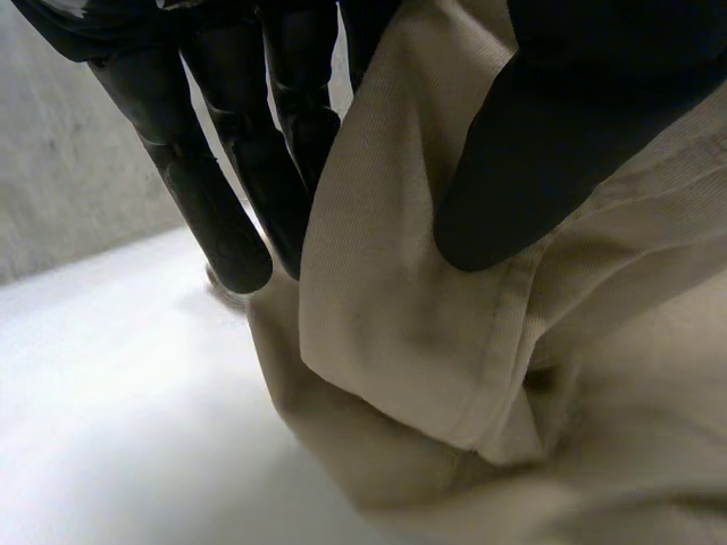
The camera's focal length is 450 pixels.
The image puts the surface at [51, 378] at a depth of 30 cm.
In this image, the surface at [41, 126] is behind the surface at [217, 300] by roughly 18 cm.
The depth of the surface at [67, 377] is 29 cm.
